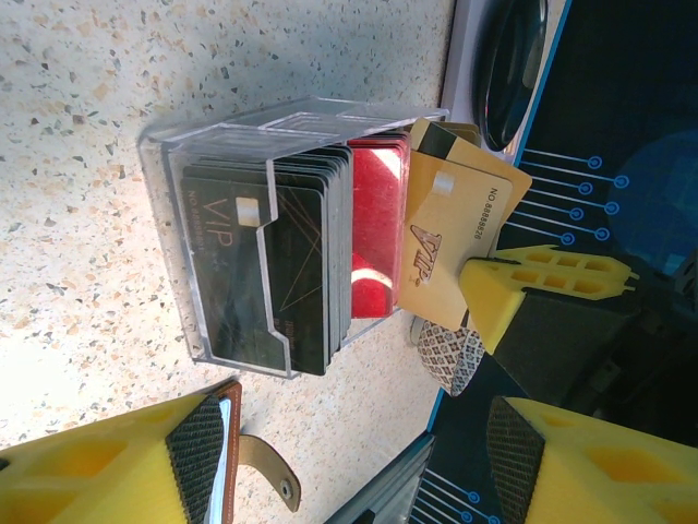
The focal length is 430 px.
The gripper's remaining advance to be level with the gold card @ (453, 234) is 11.4 cm.
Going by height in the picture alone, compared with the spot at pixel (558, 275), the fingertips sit lower.
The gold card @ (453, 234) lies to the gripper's right.
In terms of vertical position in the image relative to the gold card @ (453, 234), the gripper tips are further down.
